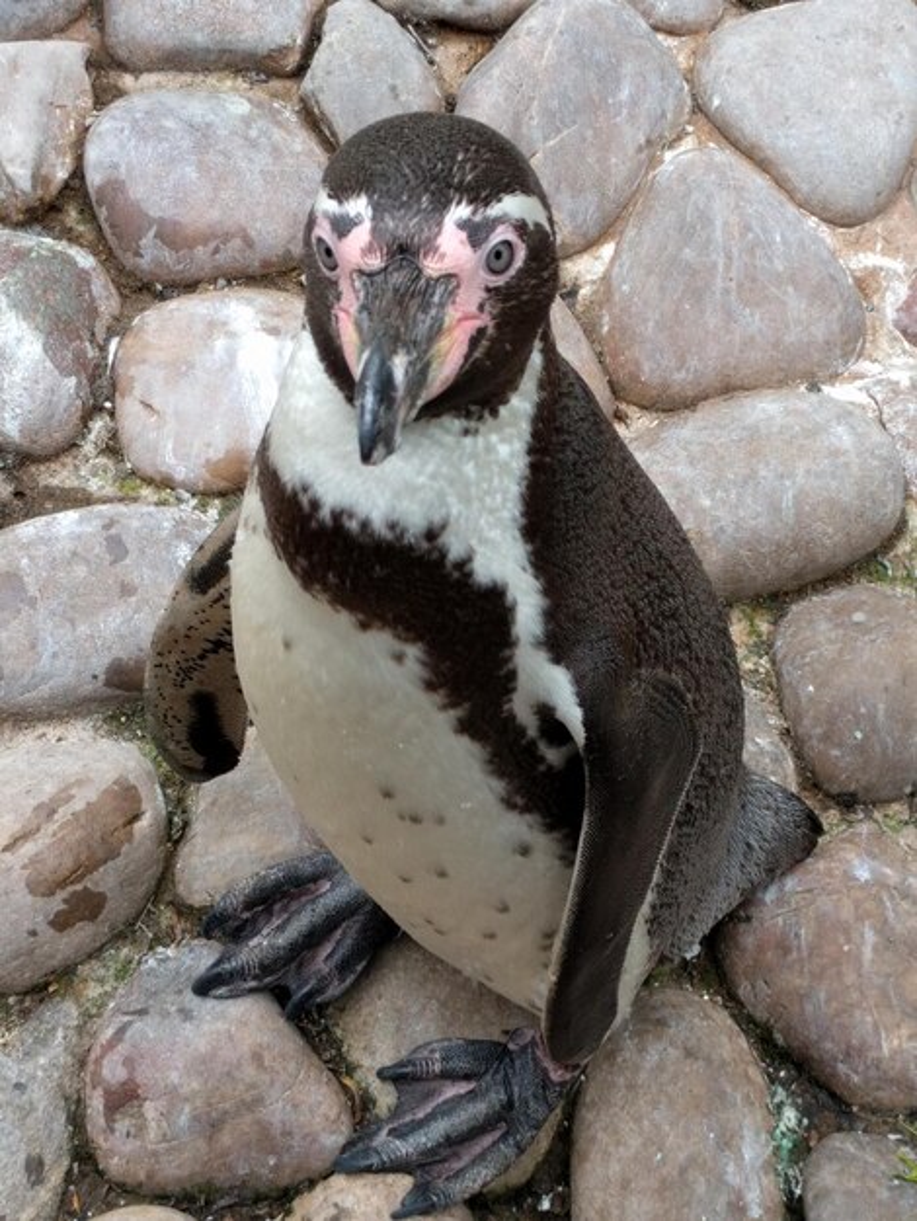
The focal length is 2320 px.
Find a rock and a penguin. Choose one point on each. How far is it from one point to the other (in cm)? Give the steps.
Rock: at (775, 486), depth: about 138.1 cm
Penguin: at (461, 660), depth: about 95.2 cm
Offset in the image plane: about 21.0 cm
Depth offset = 138.1 - 95.2 = 42.9 cm
Straight-line distance = sqrt(offset in the image plane^2 + depth offset^2) = sqrt(21.0^2 + 42.9^2) = 47.8 cm
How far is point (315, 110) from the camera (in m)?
1.540
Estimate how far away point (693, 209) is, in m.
1.482
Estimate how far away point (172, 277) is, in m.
1.471
